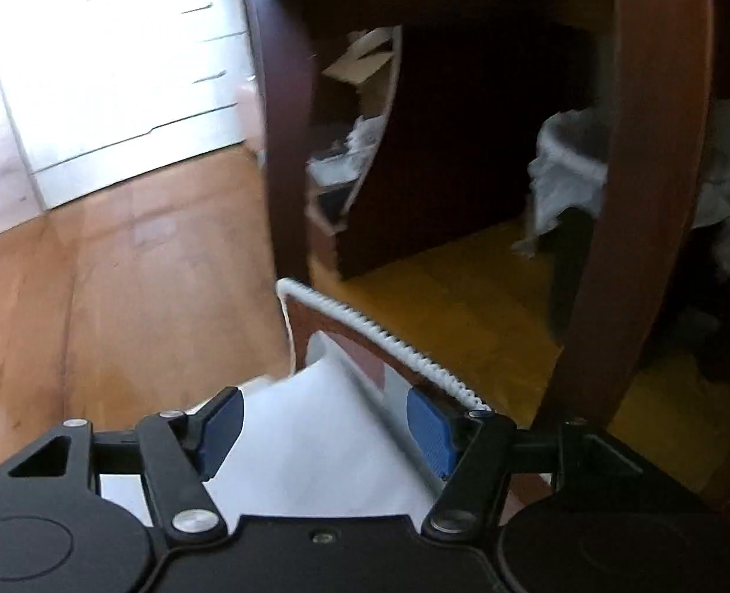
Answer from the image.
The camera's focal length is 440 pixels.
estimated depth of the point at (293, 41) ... 316mm
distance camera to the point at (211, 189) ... 1000mm
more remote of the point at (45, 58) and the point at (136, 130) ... the point at (136, 130)
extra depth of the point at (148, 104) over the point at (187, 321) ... 407mm
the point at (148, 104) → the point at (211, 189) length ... 347mm
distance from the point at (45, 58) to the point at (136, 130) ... 353mm
